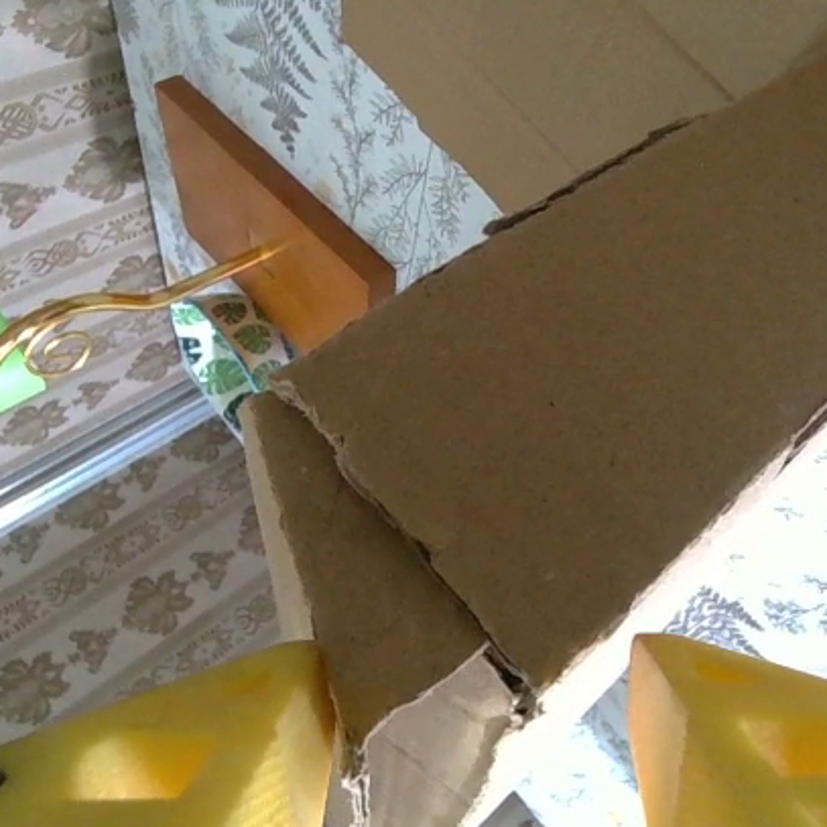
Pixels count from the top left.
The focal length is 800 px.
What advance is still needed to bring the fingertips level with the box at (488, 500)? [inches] About 0.3 in
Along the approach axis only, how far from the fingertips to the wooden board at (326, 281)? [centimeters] About 34.2 cm
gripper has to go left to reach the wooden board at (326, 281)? Yes
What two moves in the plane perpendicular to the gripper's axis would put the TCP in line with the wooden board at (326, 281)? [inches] 3.1 in left, 2.6 in down
